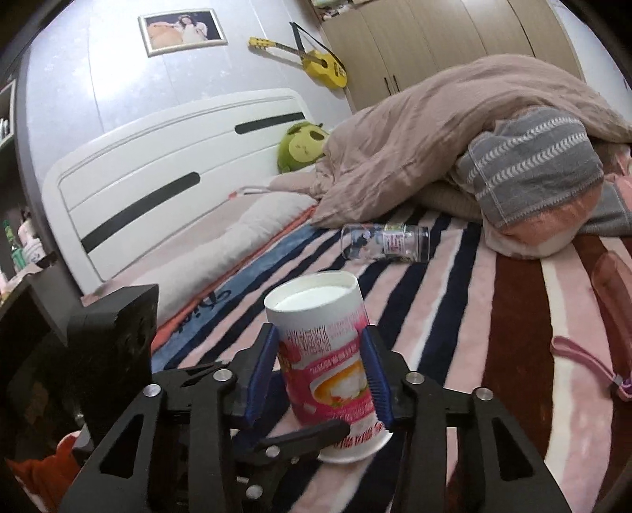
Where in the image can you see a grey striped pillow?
(537,165)

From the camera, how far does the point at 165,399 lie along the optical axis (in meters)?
0.064

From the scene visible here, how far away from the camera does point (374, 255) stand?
384mm

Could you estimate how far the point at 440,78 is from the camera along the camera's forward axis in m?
0.371

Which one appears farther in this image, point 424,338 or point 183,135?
point 183,135

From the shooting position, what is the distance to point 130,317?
0.089 m

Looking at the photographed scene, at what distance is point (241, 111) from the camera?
958mm

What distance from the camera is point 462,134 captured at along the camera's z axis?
319 millimetres

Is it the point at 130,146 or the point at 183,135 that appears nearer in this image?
the point at 130,146

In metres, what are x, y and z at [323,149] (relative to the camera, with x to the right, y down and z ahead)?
(0.030, -0.419, 0.779)

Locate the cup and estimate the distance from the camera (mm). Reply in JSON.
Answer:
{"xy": [328, 363], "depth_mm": 114}

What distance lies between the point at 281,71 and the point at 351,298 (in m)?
1.753

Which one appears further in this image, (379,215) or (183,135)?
(183,135)

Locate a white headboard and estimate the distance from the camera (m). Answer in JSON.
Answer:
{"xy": [177, 173], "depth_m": 0.775}

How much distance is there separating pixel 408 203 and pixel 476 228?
0.230 metres

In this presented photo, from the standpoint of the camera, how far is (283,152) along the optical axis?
1.071 m

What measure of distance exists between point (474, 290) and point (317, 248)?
319mm

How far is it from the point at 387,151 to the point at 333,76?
1.623 metres

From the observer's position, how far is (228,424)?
0.062 metres

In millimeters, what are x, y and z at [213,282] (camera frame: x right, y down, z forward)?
(-211, 27, 474)
